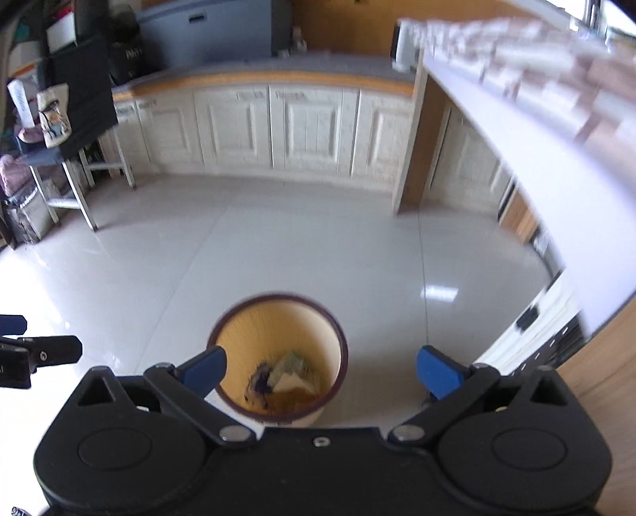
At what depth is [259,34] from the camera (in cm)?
92.4

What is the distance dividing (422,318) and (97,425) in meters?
0.867

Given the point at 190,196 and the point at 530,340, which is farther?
the point at 190,196

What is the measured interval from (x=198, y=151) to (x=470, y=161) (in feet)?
3.936

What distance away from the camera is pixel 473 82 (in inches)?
9.45

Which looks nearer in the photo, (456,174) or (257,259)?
(257,259)

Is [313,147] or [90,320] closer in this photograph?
[90,320]

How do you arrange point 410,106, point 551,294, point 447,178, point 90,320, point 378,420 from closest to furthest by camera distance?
point 551,294
point 378,420
point 90,320
point 410,106
point 447,178

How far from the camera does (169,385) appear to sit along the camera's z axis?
0.244ft

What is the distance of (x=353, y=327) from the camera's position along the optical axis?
2.664ft

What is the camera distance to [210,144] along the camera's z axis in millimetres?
1178

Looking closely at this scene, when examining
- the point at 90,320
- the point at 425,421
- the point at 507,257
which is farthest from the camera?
the point at 507,257

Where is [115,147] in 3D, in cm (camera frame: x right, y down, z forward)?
(-113.5, -70.2, 119.7)

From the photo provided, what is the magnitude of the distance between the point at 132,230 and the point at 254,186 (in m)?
0.577

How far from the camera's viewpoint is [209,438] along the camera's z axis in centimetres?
5.5

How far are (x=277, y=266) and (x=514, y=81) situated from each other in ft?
2.828

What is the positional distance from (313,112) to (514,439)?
117.5 centimetres

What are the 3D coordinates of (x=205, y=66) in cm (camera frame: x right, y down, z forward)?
(-53.3, -93.5, 99.5)

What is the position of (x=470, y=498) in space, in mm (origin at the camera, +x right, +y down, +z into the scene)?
(25, 38, 35)

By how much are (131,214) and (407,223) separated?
1.206 meters

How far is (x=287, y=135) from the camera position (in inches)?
43.59

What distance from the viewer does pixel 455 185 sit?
113.5 cm

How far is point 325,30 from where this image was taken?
1134 mm
